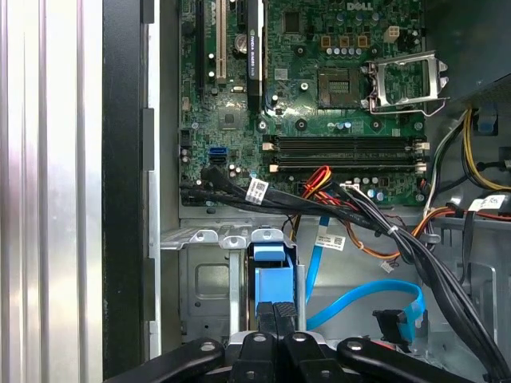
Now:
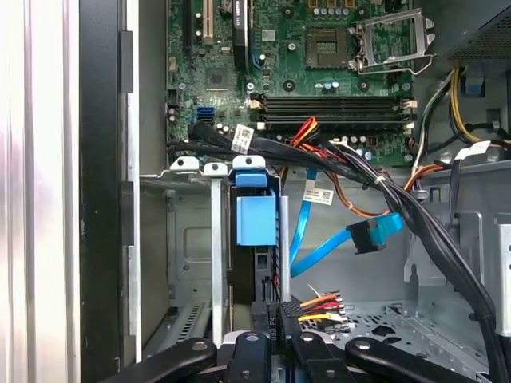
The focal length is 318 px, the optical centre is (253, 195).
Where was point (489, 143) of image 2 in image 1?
[503, 197]
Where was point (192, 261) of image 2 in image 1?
[204, 298]
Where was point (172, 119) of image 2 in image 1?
[184, 159]
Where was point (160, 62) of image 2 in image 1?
[173, 101]
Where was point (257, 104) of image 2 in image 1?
[270, 146]
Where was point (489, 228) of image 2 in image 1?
[503, 286]
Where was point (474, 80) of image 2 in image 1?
[487, 119]
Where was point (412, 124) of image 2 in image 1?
[424, 166]
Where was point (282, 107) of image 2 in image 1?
[294, 147]
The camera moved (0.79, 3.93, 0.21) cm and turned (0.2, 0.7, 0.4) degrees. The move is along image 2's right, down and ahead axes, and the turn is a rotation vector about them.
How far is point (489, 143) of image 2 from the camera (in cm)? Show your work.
Same point in image 1: (503, 197)
Lens distortion: small
With the camera's turn undone = (503, 197) rotated by (-0.2, -0.7, -0.4) degrees = (497, 196)
Disparity in y = 196 - 143 = 53 px
Pixels from centre = 196 - 195 = 1 px
Depth = (focal length * move down - pixels from centre * move ahead) / disparity = (318 * 3.93 - 1 * 0.21) / 53 = (1249.74 - 0.21) / 53 = 1249.53 / 53 = 23.6 cm
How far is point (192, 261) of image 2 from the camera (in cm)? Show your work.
Same point in image 1: (204, 298)
Lens distortion: small
With the camera's turn undone = (204, 298) rotated by (-0.2, -0.7, -0.4) degrees = (201, 300)
Disparity in y = 300 - 261 = 39 px
Pixels from centre = 300 - 195 = 105 px
Depth = (focal length * move down - pixels from centre * move ahead) / disparity = (318 * 3.93 - 105 * 0.21) / 39 = (1249.74 - 22.05) / 39 = 1227.69 / 39 = 31.5 cm
